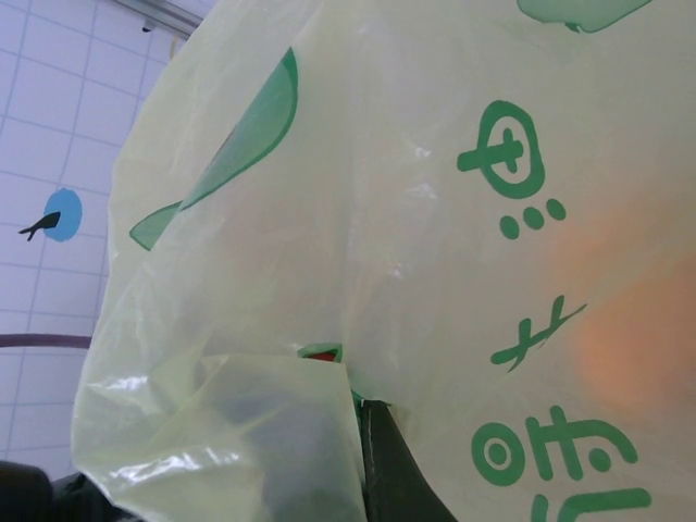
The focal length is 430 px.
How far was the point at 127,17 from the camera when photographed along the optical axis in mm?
705

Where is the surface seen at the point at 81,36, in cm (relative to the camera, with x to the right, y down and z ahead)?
(-43.1, -35.8, 66.8)

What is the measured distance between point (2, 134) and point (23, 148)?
0.029 metres

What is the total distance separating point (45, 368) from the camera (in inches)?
26.15

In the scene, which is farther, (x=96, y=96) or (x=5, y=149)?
(x=96, y=96)

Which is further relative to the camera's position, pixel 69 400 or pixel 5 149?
pixel 69 400

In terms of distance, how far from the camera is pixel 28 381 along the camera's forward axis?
0.653m

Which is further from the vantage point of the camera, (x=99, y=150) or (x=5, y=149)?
(x=99, y=150)

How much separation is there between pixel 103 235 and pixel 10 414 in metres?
0.304

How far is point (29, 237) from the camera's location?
2.117 ft

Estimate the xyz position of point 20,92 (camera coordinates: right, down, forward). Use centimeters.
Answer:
(-49.6, -25.2, 62.8)

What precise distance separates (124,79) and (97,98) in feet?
0.182

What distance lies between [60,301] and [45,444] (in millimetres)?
228

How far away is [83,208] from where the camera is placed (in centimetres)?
68.4

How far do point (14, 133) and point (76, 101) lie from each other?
10.0 centimetres

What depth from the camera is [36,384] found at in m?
0.659

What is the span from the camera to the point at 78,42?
66.7 cm

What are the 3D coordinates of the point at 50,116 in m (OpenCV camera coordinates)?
(-0.467, -0.224, 0.651)

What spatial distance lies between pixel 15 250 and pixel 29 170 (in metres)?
0.124

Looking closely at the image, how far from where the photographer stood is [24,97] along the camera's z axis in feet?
2.073

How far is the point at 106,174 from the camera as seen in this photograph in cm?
70.0
